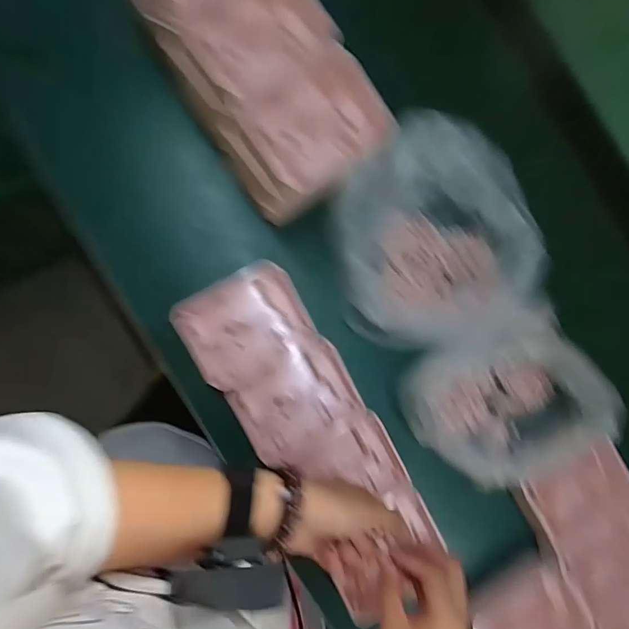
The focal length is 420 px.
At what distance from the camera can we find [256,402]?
1.546ft

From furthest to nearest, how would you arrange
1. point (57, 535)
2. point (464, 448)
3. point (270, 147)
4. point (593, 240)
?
point (593, 240) → point (464, 448) → point (270, 147) → point (57, 535)

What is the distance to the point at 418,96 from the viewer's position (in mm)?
567

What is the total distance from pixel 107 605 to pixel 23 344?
1.151m

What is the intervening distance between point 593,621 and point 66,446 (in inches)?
23.28

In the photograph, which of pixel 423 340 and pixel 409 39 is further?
pixel 409 39

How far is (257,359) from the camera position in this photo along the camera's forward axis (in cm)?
48.2

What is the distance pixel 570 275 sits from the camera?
759 mm

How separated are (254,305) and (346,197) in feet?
0.530

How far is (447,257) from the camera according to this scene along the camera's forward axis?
1.699 feet

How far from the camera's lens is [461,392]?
49.4 centimetres

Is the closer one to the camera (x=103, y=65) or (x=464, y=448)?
(x=464, y=448)

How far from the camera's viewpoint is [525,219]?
453 mm

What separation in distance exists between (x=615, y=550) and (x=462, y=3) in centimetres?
69.1

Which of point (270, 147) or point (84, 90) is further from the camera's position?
point (84, 90)

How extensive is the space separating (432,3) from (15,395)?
127.5 cm

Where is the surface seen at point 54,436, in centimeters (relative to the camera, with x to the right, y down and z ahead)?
(-15.4, 7.3, 24.3)

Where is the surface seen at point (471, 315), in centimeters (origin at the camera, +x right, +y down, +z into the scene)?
(18.4, 0.1, 48.8)

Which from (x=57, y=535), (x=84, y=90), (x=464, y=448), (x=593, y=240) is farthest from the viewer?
(x=593, y=240)

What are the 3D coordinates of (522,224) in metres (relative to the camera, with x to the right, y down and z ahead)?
(0.225, -0.096, 0.455)

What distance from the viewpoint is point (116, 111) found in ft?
1.821

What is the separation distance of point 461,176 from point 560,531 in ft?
1.422

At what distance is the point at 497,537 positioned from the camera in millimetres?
511
